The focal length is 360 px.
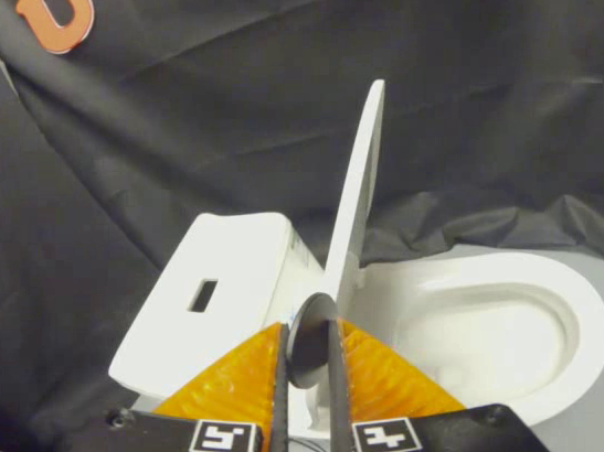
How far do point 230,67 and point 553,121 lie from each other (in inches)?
35.24

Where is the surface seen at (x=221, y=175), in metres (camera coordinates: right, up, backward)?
(-0.276, 0.193, -1.185)

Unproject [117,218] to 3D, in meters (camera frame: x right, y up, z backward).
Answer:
(-0.737, 0.014, -1.290)

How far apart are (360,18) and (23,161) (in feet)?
3.91

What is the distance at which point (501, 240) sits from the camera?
1.09m

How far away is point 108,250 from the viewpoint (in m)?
1.25

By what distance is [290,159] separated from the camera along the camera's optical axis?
42.04 inches

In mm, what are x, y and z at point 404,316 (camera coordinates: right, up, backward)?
(178, -188, -592)

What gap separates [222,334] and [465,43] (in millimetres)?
832

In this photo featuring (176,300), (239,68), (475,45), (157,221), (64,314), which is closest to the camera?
(176,300)

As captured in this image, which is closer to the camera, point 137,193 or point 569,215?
point 569,215

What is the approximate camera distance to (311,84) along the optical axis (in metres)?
0.84

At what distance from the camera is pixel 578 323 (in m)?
0.41

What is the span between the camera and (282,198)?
1216mm

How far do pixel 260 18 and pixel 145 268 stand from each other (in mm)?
1166

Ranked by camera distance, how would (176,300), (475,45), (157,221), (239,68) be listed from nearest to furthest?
1. (176,300)
2. (475,45)
3. (239,68)
4. (157,221)

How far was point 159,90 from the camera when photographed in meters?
0.94

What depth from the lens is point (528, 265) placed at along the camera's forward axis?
1.717 ft

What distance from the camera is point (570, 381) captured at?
1.143 feet

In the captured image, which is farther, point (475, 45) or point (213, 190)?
point (213, 190)

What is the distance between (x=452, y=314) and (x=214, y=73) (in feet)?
2.91

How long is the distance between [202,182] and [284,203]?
30.6 centimetres

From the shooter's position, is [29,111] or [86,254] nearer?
[29,111]
